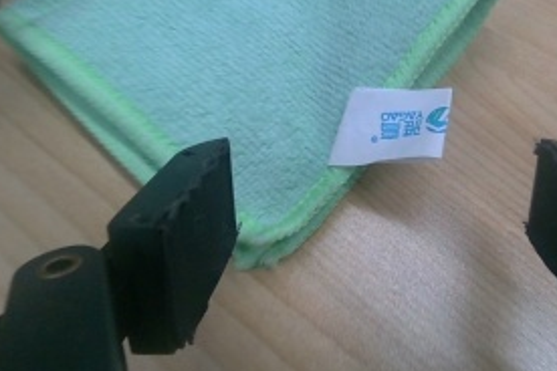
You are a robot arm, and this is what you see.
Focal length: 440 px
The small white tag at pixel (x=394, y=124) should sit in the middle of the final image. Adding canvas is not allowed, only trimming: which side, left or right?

left

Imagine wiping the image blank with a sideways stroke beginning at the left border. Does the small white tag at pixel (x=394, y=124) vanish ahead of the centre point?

no

